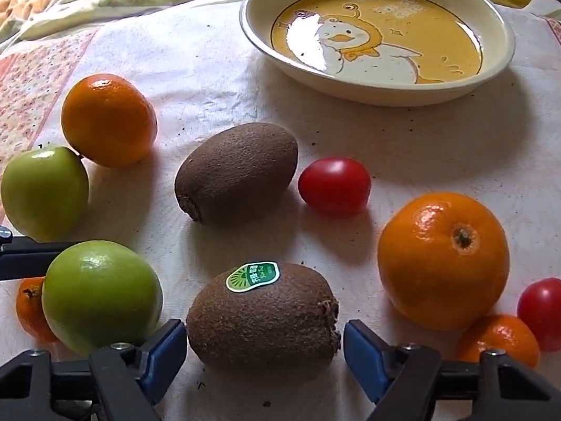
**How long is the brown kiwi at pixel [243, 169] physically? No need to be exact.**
about 6 centimetres

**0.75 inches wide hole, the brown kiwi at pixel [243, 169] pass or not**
no

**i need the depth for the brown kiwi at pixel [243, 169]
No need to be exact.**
about 18 centimetres

